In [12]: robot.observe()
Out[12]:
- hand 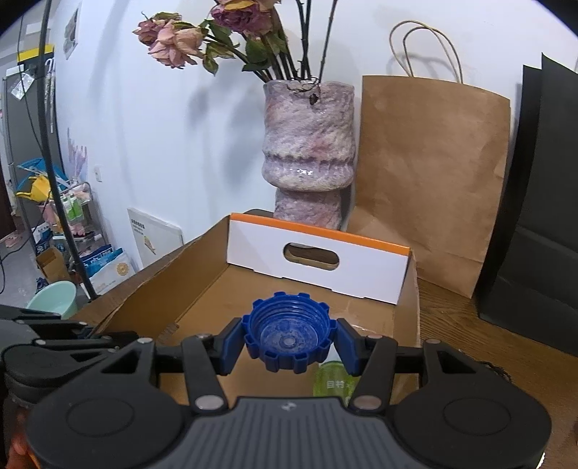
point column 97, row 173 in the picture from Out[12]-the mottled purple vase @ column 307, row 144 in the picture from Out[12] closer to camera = the mottled purple vase @ column 307, row 144 in the picture from Out[12]
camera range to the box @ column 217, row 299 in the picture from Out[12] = 12.0 in
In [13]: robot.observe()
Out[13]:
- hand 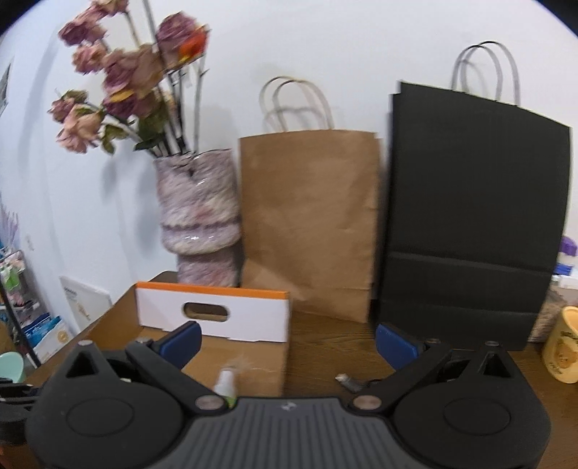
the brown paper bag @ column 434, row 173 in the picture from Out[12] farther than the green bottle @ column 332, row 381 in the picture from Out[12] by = 4.1 in
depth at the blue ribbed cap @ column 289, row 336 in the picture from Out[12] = 5.0 in
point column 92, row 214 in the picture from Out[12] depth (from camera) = 53.2 in
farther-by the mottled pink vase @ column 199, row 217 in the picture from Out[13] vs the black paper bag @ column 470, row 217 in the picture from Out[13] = 4.0 in
